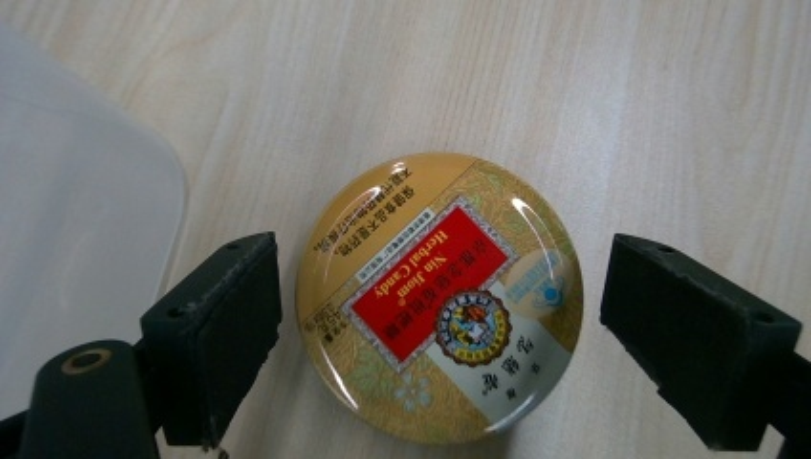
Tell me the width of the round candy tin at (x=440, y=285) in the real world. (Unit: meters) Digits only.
0.069
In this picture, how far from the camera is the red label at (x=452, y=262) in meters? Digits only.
0.102
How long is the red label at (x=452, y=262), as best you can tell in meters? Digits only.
0.036
